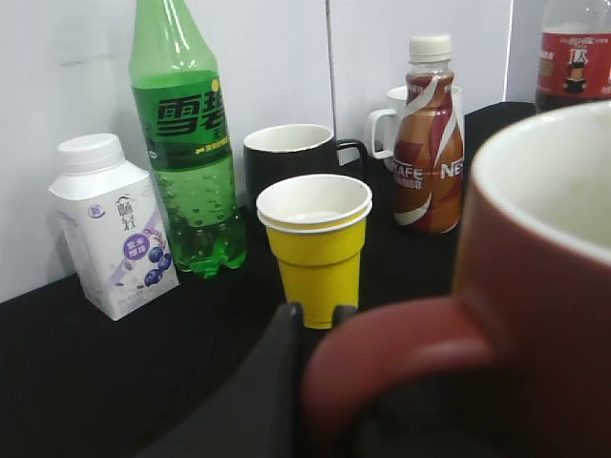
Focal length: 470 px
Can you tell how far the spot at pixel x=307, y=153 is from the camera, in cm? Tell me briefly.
In camera coordinates, the spot at pixel x=307, y=153 has a depth of 37.3 cm.

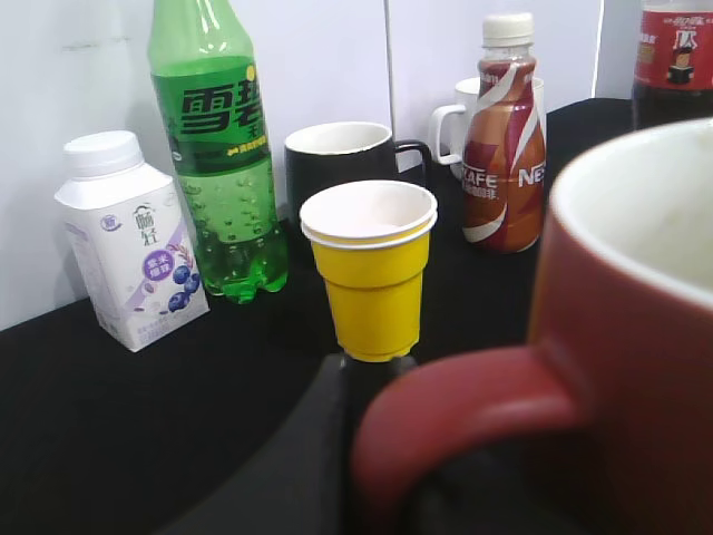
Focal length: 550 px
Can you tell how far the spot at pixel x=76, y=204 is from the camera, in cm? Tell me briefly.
In camera coordinates, the spot at pixel x=76, y=204 has a depth of 29.5 cm.

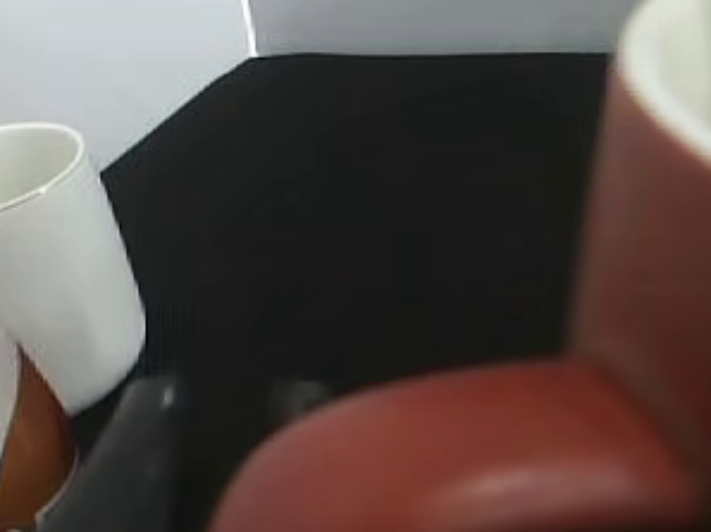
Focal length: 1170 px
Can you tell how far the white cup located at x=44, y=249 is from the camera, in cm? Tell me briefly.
In camera coordinates, the white cup located at x=44, y=249 has a depth of 39.1 cm.

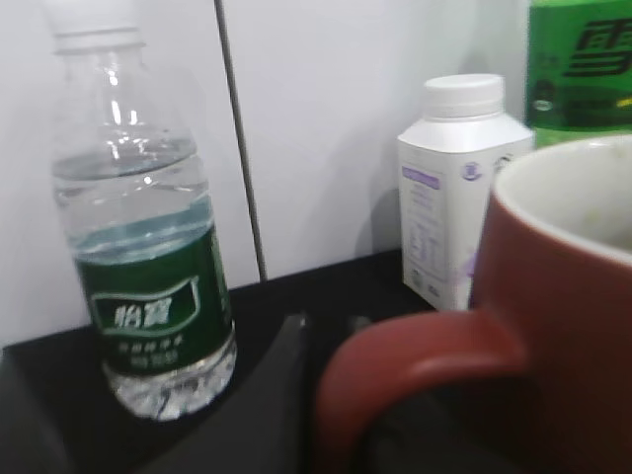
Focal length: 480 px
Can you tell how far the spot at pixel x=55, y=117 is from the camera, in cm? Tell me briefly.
In camera coordinates, the spot at pixel x=55, y=117 has a depth of 24.8 cm.

